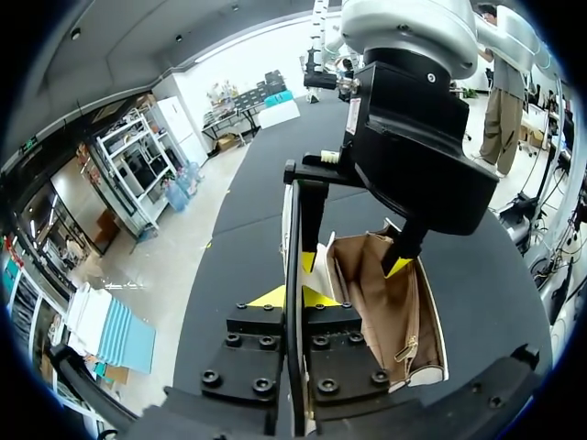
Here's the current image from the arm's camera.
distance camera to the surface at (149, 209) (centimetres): 288
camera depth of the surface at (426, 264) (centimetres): 26
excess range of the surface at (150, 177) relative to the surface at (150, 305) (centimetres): 147
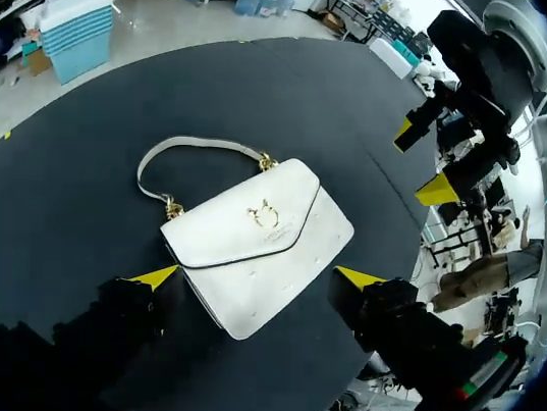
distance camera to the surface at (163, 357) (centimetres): 18
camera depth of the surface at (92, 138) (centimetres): 22
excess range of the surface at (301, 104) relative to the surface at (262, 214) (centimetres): 20
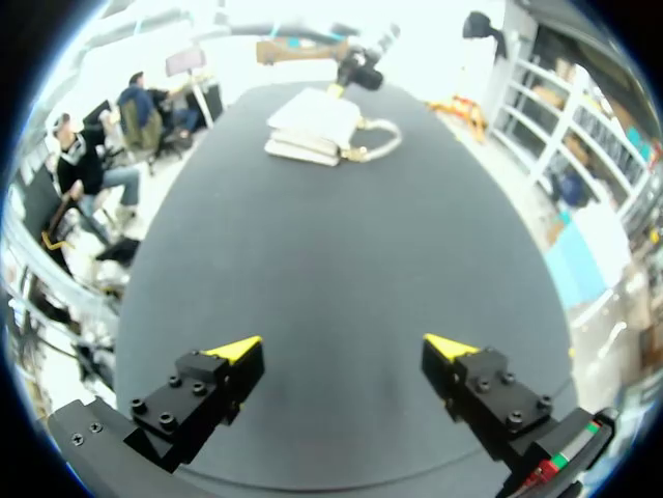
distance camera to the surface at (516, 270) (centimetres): 26
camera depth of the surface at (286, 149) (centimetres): 34
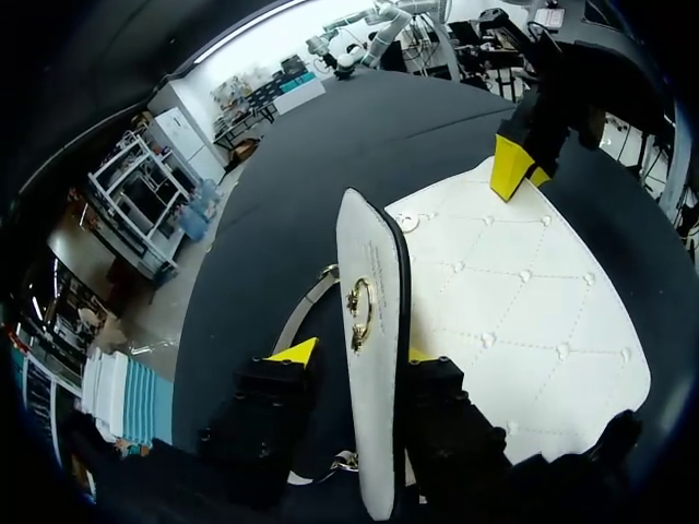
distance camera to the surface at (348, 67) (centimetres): 111
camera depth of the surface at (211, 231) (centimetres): 266
